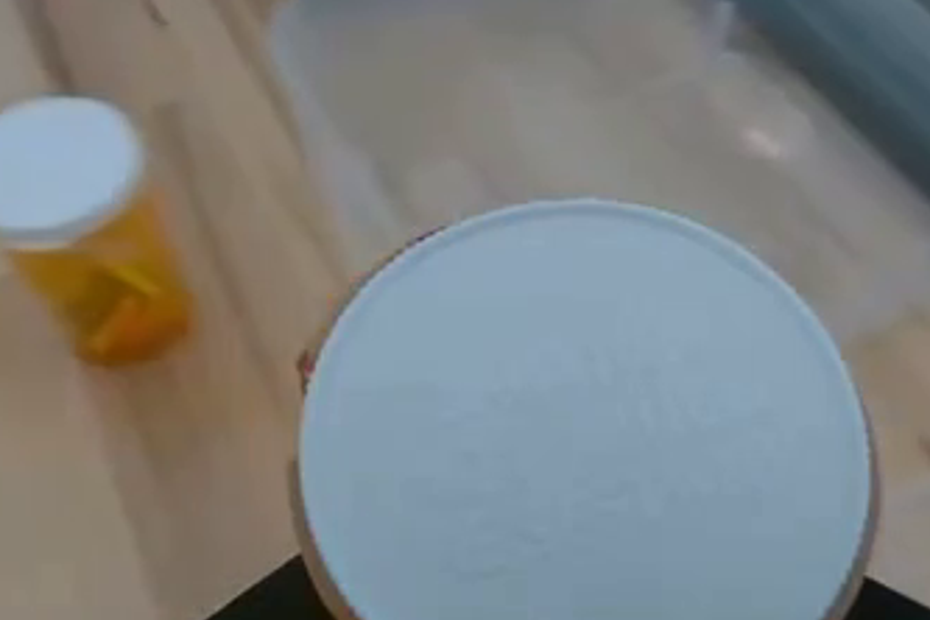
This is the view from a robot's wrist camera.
Is the robot's tool lined up with the upright amber bottle at pixel column 71, row 224, allowing 50 mm of error?
Answer: No
tool tip to the medicine bottle at pixel column 585, row 462, distance please
(Unit: mm) No need to be exact. Leave out the unit.
Answer: 43
From the fingertips, how far forward (along the gripper axis) is the upright amber bottle at pixel column 71, row 224? (Unit: mm) No need to be exact. Leave out the unit.
Answer: 120
